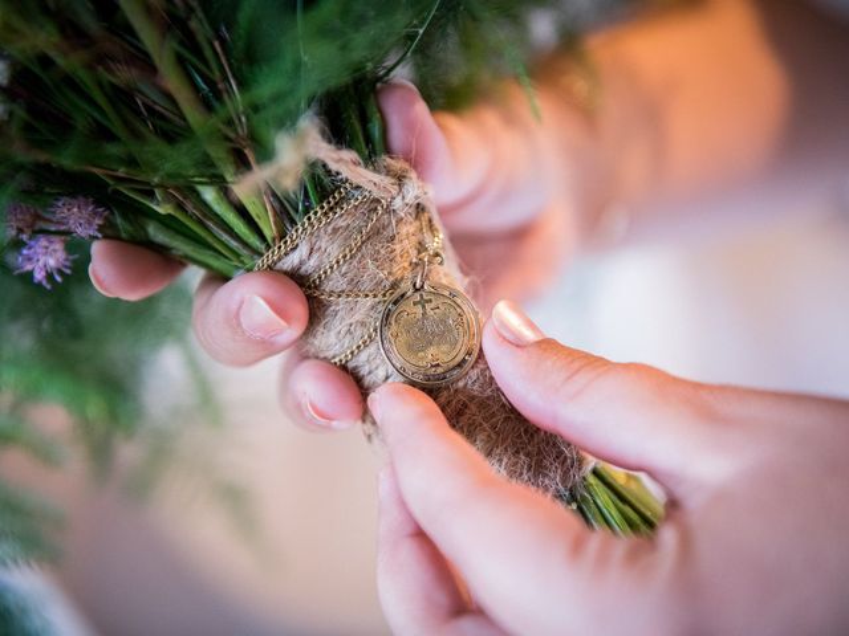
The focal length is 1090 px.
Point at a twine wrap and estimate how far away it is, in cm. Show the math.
Position in the image: (364, 318)
Opposite edges: (316, 151), (555, 496)
Apparent size = √((555 − 316)² + (496 − 151)²) = 420 px
Real size ≈ 8.9 cm
Distance from the camera = focal length × real size ÷ apparent size = 1090 × 8.9 ÷ 420 = 23.1 cm
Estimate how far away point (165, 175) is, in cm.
20.2
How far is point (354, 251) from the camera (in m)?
0.225
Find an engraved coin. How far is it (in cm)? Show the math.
Position in the image: (430, 334)
Opposite edges: (390, 298), (468, 367)
Apparent size = √((468 − 390)² + (367 − 298)²) = 104 px
Real size ≈ 2.2 cm
Distance from the camera = focal length × real size ÷ apparent size = 1090 × 2.2 ÷ 104 = 23.1 cm
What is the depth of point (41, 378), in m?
0.298
